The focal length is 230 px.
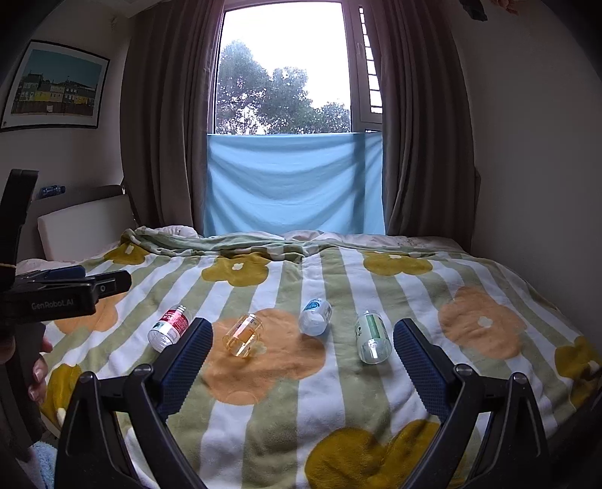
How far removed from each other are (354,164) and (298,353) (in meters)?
1.15

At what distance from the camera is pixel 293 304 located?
60.3cm

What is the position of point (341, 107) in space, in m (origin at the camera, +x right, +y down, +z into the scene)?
(0.244, -0.908, 1.174)

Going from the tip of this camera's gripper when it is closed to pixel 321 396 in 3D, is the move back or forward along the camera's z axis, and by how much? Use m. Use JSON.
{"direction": "forward", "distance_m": 0.187}

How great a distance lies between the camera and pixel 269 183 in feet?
4.24

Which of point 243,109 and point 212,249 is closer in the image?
point 212,249

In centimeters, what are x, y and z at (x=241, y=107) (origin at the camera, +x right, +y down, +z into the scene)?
(-36.6, -92.2, 116.8)

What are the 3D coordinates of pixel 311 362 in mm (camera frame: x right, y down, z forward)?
(18, 198, 402)

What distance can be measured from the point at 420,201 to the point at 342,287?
81.8 cm

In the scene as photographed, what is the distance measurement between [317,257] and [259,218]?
2.114 feet

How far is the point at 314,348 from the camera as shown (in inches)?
17.33

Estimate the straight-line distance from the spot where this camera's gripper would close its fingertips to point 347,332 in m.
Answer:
0.40

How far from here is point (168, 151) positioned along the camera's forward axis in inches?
39.34

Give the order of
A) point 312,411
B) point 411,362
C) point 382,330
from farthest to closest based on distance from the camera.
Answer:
point 382,330, point 312,411, point 411,362

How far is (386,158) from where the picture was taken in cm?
110.0

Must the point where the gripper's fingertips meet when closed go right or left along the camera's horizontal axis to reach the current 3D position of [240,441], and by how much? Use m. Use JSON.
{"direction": "left", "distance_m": 0.085}

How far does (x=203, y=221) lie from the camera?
127.7 centimetres

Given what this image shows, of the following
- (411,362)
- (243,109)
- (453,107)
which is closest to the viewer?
(411,362)

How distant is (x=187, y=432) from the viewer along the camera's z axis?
9.48 inches

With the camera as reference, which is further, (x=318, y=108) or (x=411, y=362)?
(x=318, y=108)

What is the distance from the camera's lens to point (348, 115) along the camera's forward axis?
119.1 centimetres

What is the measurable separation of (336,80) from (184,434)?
165.8cm

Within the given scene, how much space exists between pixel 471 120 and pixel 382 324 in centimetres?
131.9

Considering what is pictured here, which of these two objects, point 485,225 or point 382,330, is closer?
point 382,330

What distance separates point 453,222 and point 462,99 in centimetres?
76.8

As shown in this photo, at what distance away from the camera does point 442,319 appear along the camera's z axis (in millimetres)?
474

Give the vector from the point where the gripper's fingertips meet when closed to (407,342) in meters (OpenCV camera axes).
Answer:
(0.052, 0.006, -0.028)
